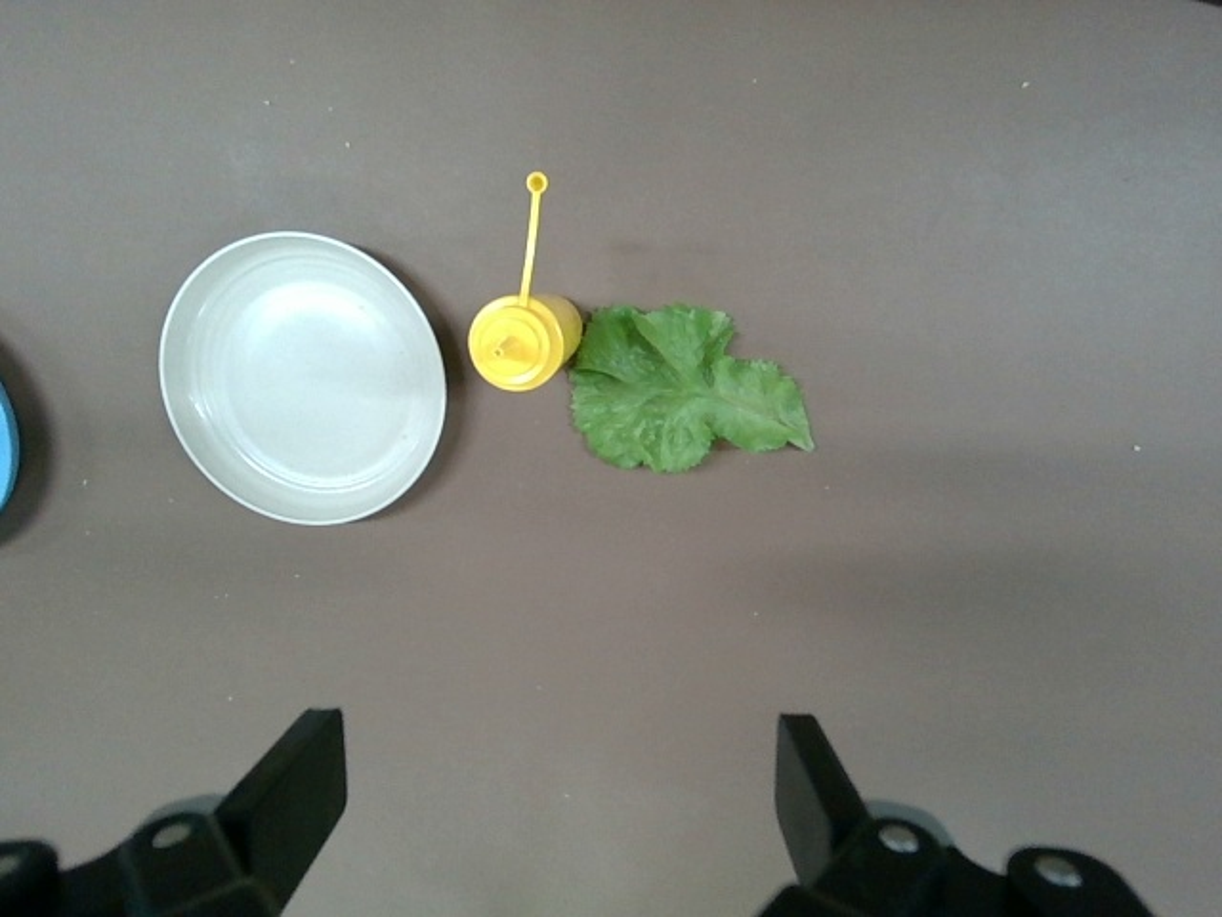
Of the lettuce leaf at <659, 390> and the yellow squeeze bottle at <524, 335>, the more remote from the camera is the lettuce leaf.
As the crow flies, the yellow squeeze bottle at <524, 335> to the cream-white plate at <302, 373> is twenty-four centimetres.
The distance from the camera to the cream-white plate at <302, 373> is fifty-one centimetres.
